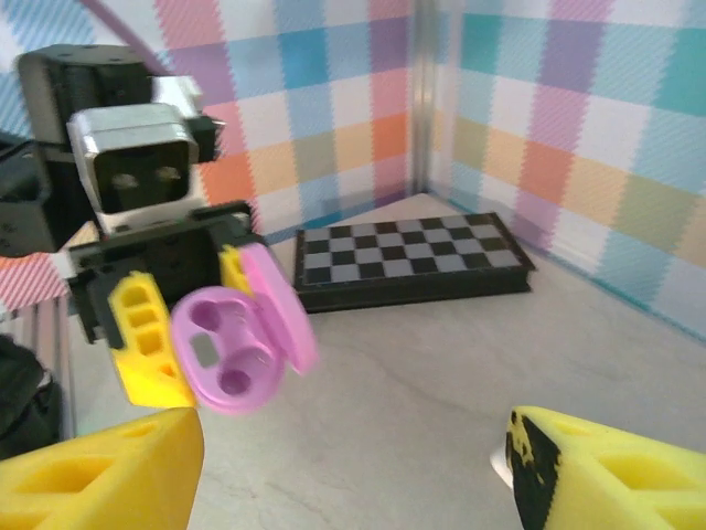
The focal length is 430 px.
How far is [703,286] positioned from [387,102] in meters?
0.606

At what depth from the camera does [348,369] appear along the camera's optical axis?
0.551 meters

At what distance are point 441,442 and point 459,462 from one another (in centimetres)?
2.7

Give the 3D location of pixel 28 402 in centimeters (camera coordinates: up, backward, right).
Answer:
(-13.3, -42.0, -31.3)

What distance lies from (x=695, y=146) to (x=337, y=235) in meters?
0.497

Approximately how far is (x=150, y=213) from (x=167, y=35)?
524 mm

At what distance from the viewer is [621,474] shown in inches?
2.77

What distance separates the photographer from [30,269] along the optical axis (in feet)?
2.222

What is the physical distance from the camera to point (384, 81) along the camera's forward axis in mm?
838

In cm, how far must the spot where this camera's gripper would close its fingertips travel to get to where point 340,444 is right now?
40.3

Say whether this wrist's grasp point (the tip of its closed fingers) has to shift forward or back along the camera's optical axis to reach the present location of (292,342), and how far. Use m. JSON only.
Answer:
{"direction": "forward", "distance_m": 0.078}

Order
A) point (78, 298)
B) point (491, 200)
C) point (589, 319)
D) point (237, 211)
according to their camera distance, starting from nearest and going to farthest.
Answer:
point (78, 298) < point (237, 211) < point (589, 319) < point (491, 200)

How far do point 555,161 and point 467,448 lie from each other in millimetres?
473

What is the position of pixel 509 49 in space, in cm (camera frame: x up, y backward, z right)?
(35.0, -69.3, 26.0)

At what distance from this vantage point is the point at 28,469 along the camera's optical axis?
2.60 inches

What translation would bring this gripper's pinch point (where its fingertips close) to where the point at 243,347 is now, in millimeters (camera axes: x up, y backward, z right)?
(1, -92, -46)

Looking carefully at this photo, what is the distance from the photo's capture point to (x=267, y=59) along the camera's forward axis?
706 millimetres

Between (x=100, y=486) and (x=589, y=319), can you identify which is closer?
(x=100, y=486)

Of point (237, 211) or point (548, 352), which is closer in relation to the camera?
point (237, 211)

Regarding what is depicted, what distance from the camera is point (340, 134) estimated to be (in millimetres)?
845

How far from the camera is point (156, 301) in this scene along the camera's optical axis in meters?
0.190

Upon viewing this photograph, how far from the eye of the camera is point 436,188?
3.185 ft

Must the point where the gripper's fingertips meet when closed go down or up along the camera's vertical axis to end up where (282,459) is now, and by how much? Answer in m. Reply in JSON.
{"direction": "down", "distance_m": 0.168}

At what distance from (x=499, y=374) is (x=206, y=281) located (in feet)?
1.328

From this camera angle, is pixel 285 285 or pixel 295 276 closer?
pixel 285 285

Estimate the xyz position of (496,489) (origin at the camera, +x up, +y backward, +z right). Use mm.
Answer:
(-215, -414, 144)

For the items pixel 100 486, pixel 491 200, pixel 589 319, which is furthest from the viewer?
pixel 491 200
